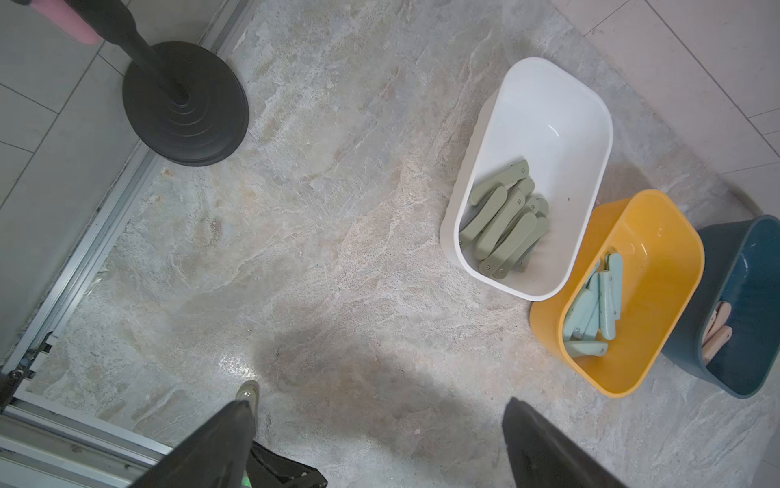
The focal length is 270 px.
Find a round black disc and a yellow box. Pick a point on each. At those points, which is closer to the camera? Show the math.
Round black disc: pixel (193, 133), depth ≈ 27.6 cm
Yellow box: pixel (640, 226), depth ≈ 40.9 cm
Comparison: 27.6 < 40.9
Answer: round black disc
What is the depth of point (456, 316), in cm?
36.7
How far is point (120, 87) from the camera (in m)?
0.262
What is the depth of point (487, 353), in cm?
38.1
